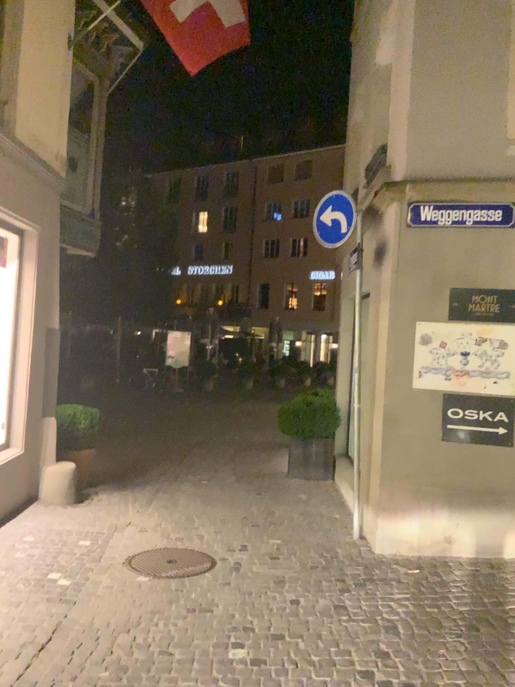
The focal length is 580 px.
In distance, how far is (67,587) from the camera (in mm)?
3906

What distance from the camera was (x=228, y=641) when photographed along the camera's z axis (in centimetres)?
325

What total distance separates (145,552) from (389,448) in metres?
2.19

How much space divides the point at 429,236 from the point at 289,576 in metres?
2.97

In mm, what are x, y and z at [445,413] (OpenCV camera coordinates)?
(1580, 646, 4828)

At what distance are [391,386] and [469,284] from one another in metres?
1.06

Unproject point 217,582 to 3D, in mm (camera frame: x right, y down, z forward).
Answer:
(-277, 1739, 4074)

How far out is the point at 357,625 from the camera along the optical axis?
11.4ft

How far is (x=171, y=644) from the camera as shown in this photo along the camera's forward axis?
3.21m

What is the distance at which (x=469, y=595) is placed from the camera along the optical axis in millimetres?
3932

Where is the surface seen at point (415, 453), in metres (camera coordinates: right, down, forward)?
(1.35, 1.00, 4.90)

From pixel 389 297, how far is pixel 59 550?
342cm

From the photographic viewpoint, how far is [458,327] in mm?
4781

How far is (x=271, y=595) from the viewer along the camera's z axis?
152 inches

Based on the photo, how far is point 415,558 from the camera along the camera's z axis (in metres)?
4.64

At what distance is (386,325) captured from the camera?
4945mm
